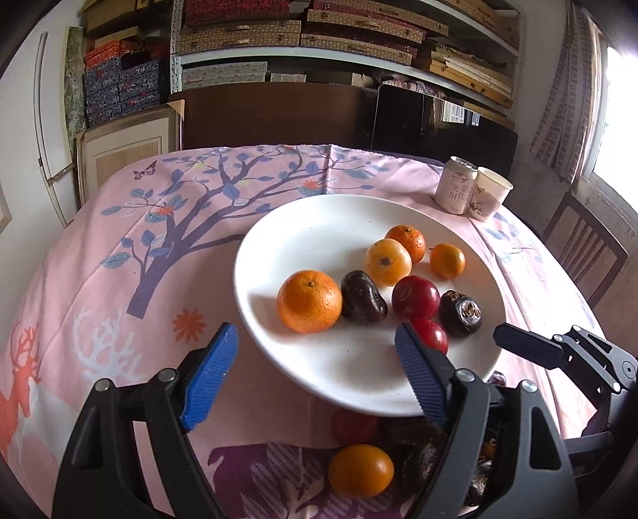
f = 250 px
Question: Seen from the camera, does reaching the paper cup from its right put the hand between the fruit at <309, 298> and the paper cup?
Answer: no

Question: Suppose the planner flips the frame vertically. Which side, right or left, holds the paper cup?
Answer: right

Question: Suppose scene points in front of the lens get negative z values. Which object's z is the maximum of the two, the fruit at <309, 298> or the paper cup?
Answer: the fruit

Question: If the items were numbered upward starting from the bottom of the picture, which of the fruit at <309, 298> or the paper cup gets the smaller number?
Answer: the fruit

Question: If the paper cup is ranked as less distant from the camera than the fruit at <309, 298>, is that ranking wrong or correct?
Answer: wrong

